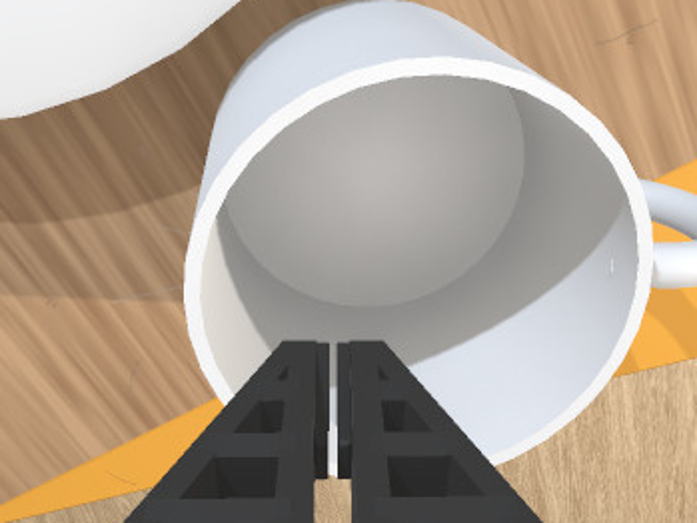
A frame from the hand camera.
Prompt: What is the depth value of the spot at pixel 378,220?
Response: 0.230 metres

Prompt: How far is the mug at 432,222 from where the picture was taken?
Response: 0.232 metres

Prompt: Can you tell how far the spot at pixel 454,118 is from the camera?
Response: 0.220 metres

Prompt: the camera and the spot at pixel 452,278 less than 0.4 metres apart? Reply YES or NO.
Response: YES

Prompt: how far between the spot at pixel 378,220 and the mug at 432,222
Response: 0.016 metres

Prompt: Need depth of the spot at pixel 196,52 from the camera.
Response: 0.210 metres

